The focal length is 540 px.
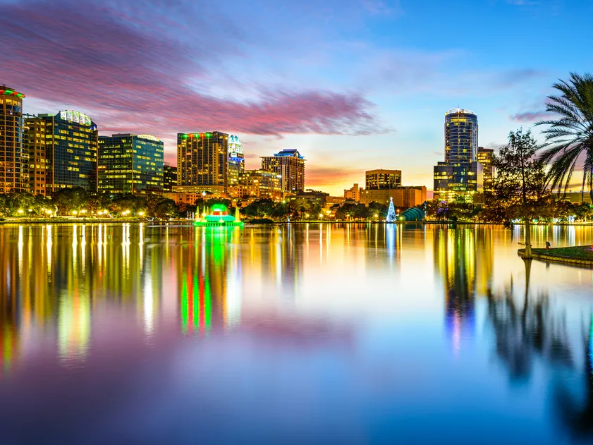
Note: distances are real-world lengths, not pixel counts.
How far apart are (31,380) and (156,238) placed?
2207 inches

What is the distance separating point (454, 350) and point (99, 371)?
7246 millimetres

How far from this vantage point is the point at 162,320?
15.5 metres

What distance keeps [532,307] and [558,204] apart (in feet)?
150

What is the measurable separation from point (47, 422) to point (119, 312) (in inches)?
344

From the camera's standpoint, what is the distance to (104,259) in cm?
3545

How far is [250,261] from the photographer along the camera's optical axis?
34.2 metres

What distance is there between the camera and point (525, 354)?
36.6ft

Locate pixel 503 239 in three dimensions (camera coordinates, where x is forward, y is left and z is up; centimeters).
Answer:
(6538, -2554, -210)

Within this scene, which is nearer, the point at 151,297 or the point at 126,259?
the point at 151,297

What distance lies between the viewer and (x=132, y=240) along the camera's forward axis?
58.8 meters

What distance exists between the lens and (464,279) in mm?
24053

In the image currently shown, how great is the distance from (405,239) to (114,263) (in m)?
42.8

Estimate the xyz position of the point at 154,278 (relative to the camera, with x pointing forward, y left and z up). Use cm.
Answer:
(2482, 624, -251)

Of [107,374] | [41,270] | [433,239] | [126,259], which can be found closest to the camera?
[107,374]

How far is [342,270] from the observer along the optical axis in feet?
94.9

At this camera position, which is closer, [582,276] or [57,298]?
[57,298]

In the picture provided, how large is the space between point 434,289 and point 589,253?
15.8 m

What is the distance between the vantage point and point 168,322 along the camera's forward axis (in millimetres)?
15252

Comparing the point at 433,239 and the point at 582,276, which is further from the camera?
the point at 433,239

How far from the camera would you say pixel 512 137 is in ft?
128

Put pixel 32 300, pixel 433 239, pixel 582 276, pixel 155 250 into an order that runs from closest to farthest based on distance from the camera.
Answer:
pixel 32 300 → pixel 582 276 → pixel 155 250 → pixel 433 239

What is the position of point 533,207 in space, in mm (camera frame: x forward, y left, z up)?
(39069, -17587, 1096)
